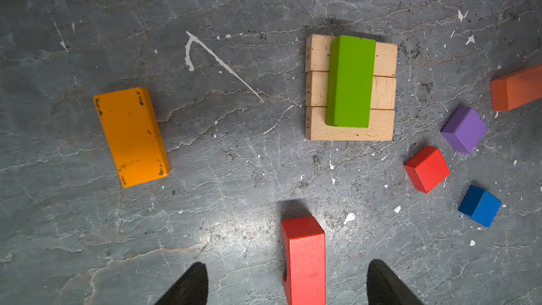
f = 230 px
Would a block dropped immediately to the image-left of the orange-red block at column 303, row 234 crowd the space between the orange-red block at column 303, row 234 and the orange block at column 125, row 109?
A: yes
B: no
A

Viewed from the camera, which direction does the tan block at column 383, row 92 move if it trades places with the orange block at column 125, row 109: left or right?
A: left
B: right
A

